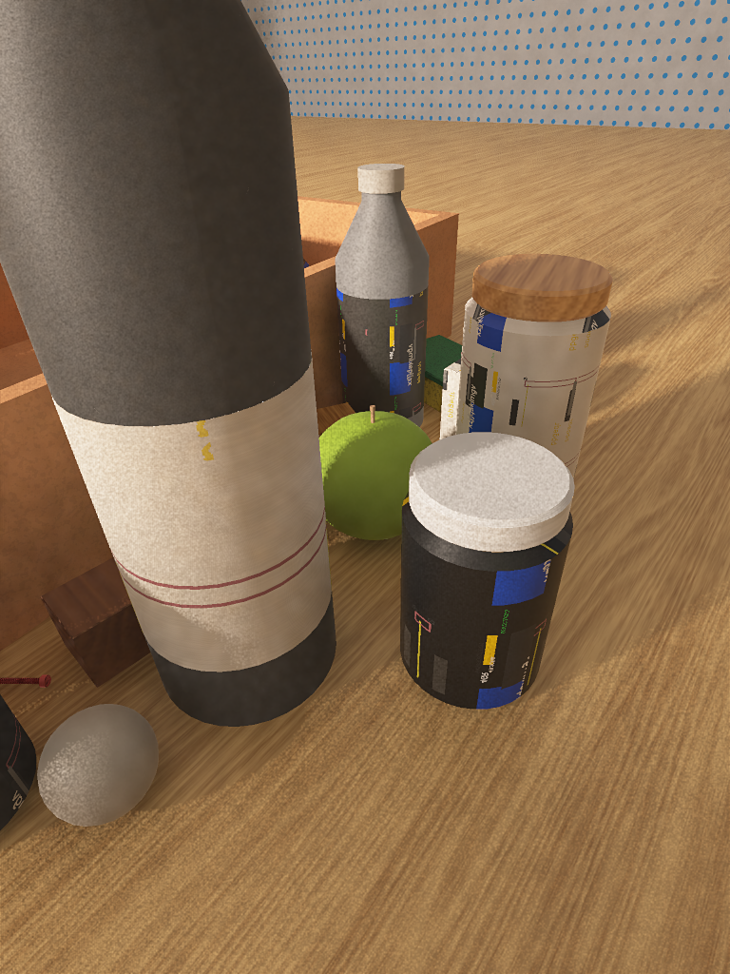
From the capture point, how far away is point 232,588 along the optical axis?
0.21 metres

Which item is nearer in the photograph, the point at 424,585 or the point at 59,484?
the point at 424,585

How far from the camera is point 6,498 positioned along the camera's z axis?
0.27 m

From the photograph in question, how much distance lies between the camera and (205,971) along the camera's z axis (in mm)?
190

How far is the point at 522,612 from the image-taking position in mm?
222

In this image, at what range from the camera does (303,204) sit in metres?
0.63

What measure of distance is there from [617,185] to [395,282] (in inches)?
46.46

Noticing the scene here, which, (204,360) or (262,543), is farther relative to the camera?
(262,543)

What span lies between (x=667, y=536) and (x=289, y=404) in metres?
0.27

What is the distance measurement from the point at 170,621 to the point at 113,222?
0.14 m

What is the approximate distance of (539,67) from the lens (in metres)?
2.39

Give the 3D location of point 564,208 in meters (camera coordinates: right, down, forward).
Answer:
(0.382, -0.533, 1.111)

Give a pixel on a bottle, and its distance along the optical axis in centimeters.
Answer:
(383,300), 38.8 centimeters

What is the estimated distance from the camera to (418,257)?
386 mm

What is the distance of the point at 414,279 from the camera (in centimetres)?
38.8

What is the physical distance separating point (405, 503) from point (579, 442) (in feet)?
0.48

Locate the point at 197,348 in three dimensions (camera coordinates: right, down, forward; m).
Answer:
(-0.046, -0.038, 0.158)

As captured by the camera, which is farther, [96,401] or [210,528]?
[210,528]

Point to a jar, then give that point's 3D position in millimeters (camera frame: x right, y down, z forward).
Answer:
(533, 349), at (83, -68, 286)
